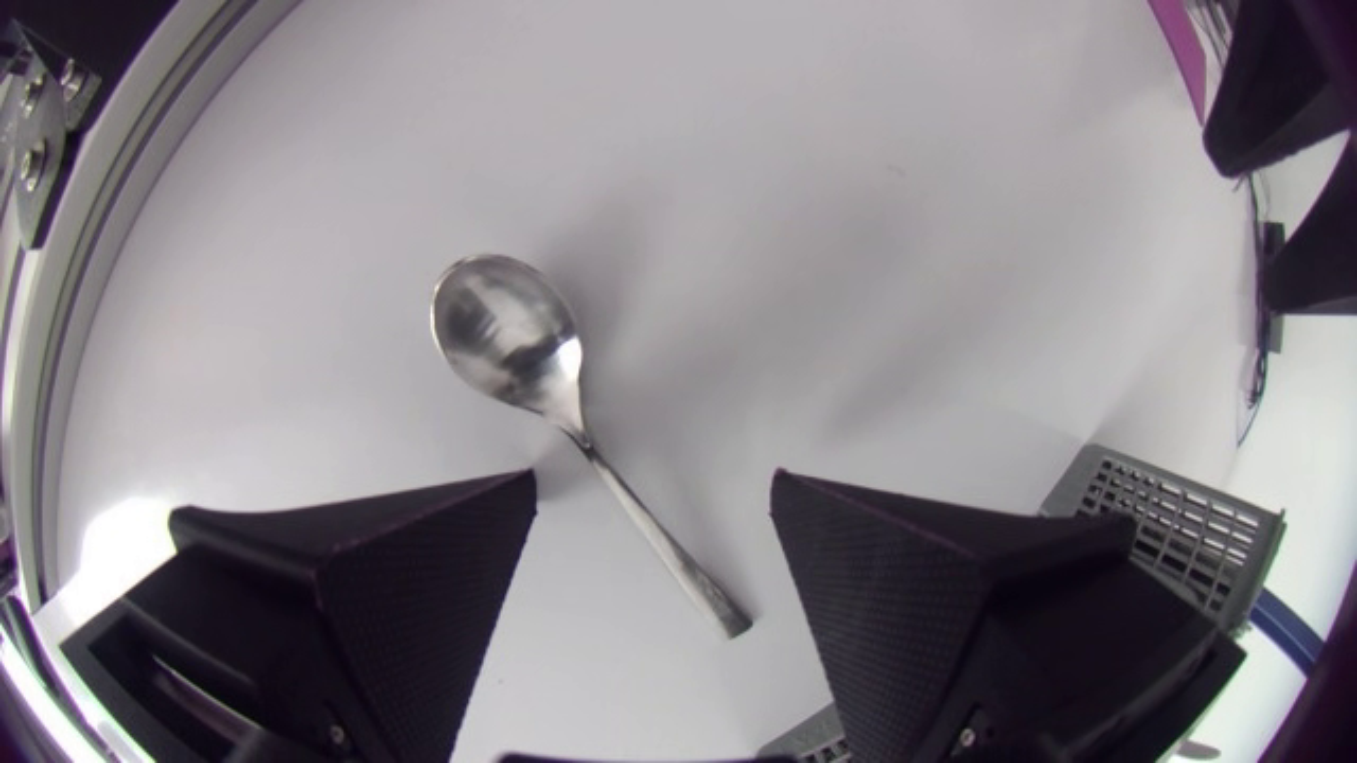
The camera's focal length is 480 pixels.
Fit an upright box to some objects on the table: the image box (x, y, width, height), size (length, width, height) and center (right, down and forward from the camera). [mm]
1. silver metal spoon: [430, 254, 323, 384], [106, 26, 15], [-15, 16, 109] mm

